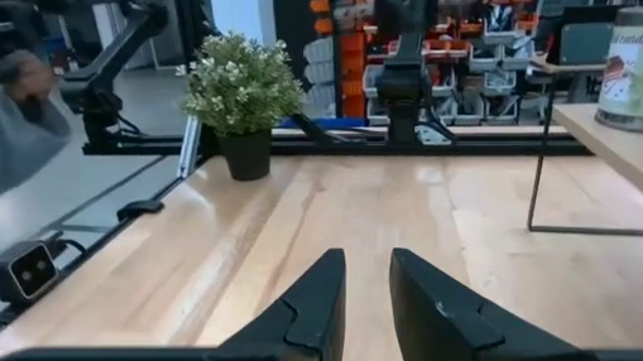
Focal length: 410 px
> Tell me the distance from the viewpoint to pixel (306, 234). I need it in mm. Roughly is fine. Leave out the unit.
497
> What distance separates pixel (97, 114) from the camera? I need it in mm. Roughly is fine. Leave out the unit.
795
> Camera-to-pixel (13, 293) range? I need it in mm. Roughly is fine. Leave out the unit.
378
